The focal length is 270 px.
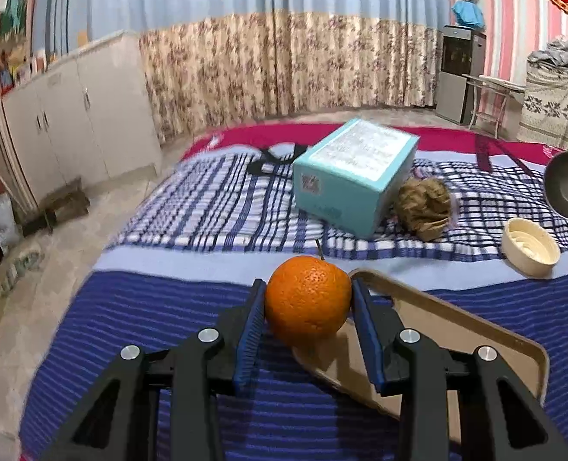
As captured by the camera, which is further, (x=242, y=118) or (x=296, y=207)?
(x=242, y=118)

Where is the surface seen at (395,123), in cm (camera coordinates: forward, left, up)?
(195.6, -91.1, 89.2)

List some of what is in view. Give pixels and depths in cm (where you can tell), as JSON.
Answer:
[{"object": "tan tray", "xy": [472, 334], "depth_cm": 11.6}, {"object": "teal cardboard box", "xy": [351, 175], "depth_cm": 16.7}, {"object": "bed", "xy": [157, 304], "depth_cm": 14.9}, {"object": "crumpled brown paper ball", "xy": [423, 207], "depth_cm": 16.1}, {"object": "cream bowl", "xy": [531, 248]}]

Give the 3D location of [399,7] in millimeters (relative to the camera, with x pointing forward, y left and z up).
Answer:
(1614, -1003, 2045)

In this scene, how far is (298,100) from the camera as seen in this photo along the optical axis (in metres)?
2.06

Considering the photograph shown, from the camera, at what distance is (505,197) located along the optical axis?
7.40 inches

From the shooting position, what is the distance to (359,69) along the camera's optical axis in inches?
79.00

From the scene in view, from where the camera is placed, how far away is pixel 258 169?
260 millimetres

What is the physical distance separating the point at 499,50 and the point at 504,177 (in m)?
2.63

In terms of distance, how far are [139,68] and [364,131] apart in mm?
1637

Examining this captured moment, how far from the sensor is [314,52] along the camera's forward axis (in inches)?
71.81

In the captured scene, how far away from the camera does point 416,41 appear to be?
1.84 meters

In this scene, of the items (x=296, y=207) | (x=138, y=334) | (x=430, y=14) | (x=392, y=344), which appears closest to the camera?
(x=392, y=344)

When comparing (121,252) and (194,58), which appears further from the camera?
(194,58)

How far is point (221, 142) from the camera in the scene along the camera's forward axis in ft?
1.08

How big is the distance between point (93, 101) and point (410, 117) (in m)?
2.49

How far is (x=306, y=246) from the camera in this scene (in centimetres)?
17.4

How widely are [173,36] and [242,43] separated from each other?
537 millimetres
